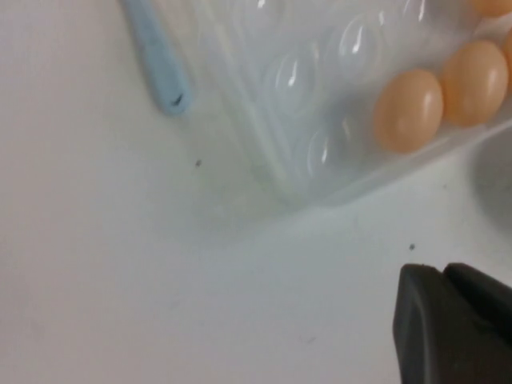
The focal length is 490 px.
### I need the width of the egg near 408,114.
1.8 in.

